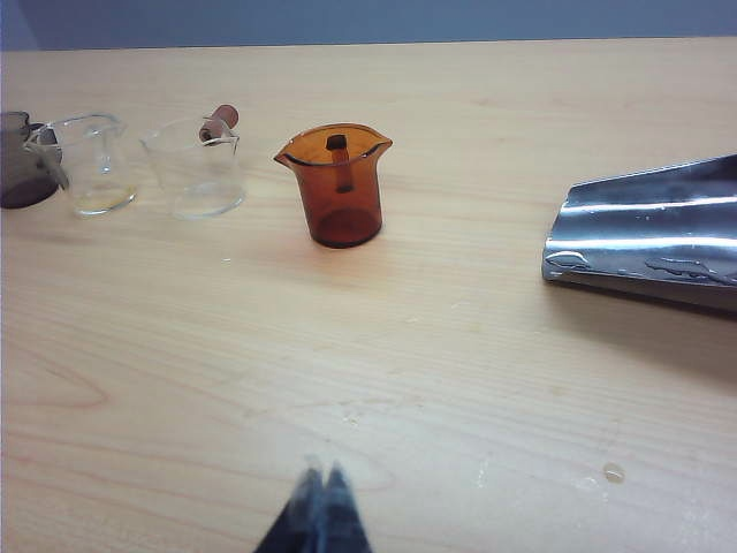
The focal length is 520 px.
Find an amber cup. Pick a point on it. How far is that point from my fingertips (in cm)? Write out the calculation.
Where the fingertips would meet: at (326, 478), depth: about 9.6 cm
Amber cup: at (336, 186), depth: about 30.6 cm
Ahead = object depth - fingertip depth = 30.6 - 9.6 = 21.0 cm
Right of the fingertips: about -1.4 cm
Down from the fingertips: about -8.9 cm
Straight-line distance = sqrt(ahead^2 + right^2 + down^2) = sqrt(21.0^2 + (-1.4)^2 + (-8.9)^2) = 22.9 cm
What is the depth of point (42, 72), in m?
0.76
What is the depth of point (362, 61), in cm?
63.6
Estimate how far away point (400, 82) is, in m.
0.56
